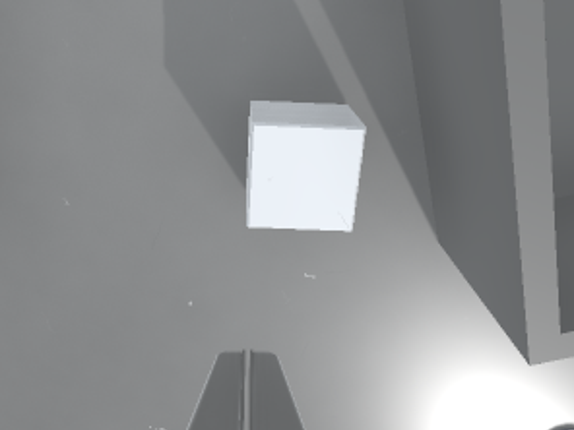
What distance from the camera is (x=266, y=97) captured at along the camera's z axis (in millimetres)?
189

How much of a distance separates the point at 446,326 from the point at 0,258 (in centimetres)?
17.9

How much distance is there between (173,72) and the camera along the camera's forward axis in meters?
0.183

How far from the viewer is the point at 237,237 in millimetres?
208

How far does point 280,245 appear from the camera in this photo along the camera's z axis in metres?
0.211

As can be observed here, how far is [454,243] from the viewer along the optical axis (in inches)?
7.50

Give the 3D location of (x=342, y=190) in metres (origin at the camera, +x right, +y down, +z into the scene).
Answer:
(0.016, -0.007, 0.168)

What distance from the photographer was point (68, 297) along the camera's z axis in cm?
21.3

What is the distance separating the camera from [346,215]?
172 millimetres

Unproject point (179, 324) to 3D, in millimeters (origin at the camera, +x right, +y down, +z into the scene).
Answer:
(-44, 45, 221)

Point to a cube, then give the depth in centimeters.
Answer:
(303, 165), 16.4 centimeters

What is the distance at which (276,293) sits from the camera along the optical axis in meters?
0.219
